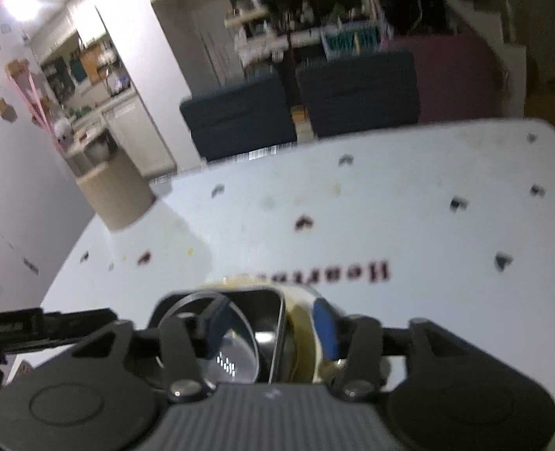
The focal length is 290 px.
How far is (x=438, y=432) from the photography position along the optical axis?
3.8cm

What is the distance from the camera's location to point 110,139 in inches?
20.64

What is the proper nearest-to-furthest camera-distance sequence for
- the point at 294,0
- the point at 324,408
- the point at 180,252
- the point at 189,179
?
the point at 324,408 < the point at 180,252 < the point at 189,179 < the point at 294,0

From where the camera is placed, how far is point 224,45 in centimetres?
203.3

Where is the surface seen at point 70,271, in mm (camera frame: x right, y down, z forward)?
(-554, 117, 631)

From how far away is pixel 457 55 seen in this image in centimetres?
127.1

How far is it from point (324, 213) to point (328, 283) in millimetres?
143

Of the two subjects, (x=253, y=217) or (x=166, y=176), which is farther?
(x=166, y=176)

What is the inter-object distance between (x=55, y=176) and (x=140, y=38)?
1382mm

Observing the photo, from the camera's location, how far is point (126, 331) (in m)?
0.080

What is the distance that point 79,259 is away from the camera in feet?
2.144

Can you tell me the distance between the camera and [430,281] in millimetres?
346

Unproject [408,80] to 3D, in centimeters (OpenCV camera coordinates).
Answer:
(39.2, -44.0, 73.4)

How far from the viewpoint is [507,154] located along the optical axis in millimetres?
459

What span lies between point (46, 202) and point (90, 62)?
198.7cm

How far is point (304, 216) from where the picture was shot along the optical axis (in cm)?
51.1

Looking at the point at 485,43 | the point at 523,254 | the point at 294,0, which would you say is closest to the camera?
the point at 523,254

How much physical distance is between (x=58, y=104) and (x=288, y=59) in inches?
56.51

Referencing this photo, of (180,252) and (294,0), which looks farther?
(294,0)

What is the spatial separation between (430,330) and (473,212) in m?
0.421

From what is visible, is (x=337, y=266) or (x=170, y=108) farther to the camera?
(x=170, y=108)

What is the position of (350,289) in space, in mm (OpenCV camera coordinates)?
(99, 87, 382)

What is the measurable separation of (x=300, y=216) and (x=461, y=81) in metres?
1.628
